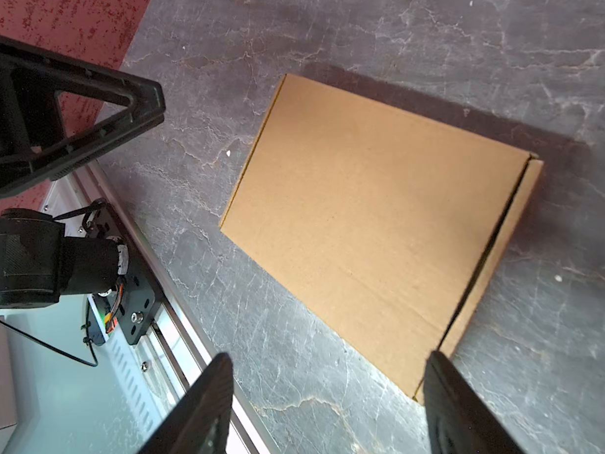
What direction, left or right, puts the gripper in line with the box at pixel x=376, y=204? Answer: Right
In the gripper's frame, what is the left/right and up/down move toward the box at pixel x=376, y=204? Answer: Right: 3.7 cm, down: 2.2 cm
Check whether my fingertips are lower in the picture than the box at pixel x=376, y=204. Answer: Yes
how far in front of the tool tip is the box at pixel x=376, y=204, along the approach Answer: 12.5 cm
